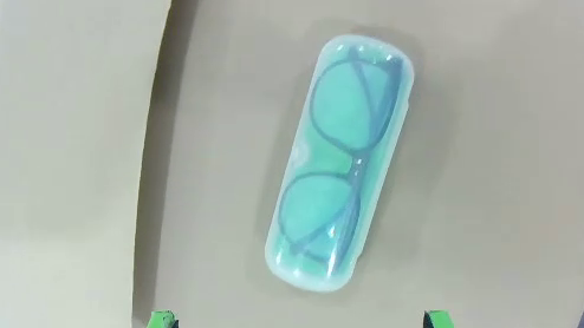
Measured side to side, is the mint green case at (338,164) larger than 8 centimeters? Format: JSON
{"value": false}
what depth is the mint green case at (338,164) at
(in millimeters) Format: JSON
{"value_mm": 259}
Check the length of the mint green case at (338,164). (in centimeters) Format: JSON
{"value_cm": 16.4}
